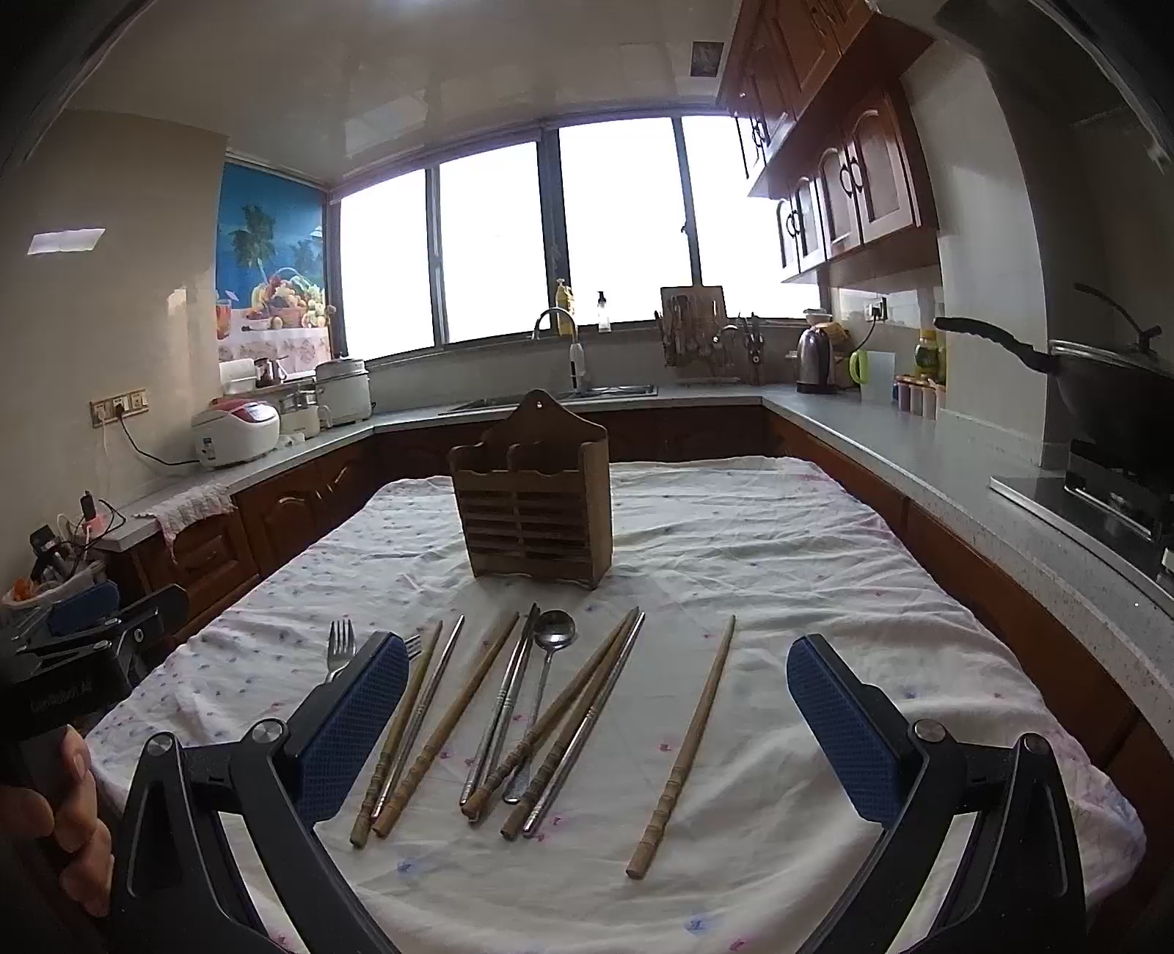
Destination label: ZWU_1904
The wooden utensil holder seen at (533,505) less wide than 340 millimeters? Return a boolean.
Answer: True
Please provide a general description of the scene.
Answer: The photo shows a kitchen with wooden cabinets, long counters and a row of bright windows. In the foreground, chopsticks, a spoon and a fork lie on a table covered with a pale patterned cloth, in front of a wooden holder. The two jaws of a gripper with blue pads are visible at the near edge.
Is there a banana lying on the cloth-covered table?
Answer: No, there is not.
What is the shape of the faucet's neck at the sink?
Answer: The neck of the faucet is curved into an arch.
The wooden utensil holder seen at (533,505) or the spoon seen at (554,630), which one's closer?
Answer: The spoon.
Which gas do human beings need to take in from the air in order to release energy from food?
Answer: Human beings need to take in oxygen.
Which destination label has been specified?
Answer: The specified destination label is ZWU_1904.
